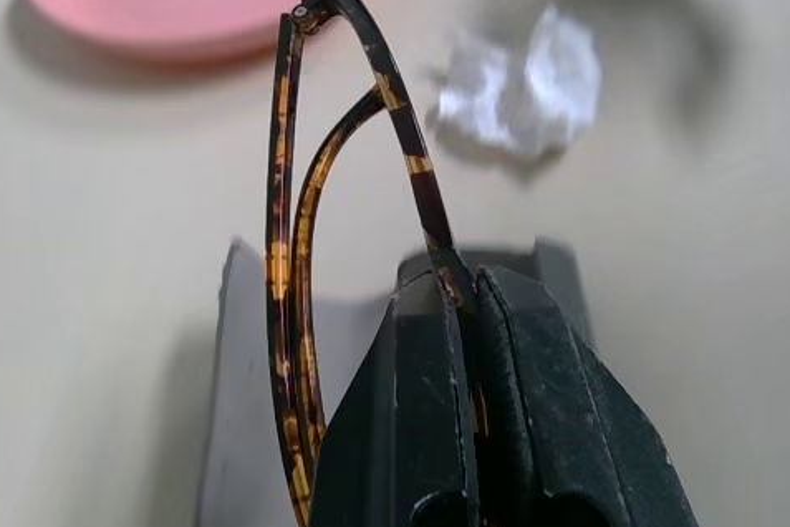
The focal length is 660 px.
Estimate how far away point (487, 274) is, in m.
0.083
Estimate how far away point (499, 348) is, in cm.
7.0
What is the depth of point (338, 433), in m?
0.066
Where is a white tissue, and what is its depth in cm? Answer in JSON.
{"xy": [524, 105], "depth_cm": 25.4}
